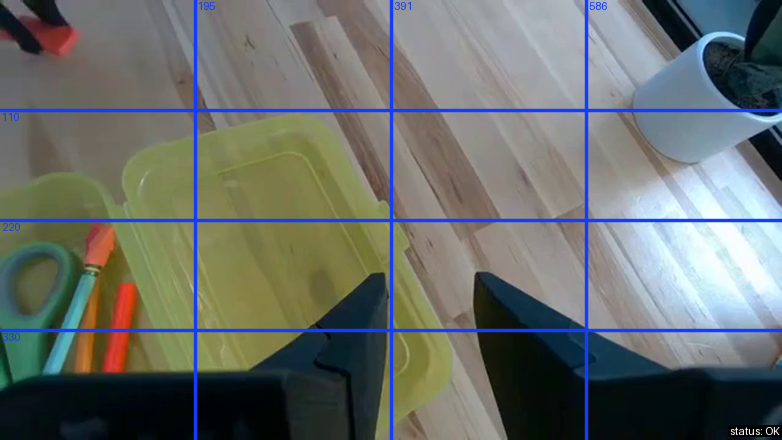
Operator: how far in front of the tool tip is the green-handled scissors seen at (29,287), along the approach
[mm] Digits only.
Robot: 111
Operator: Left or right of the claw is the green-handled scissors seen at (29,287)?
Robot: left
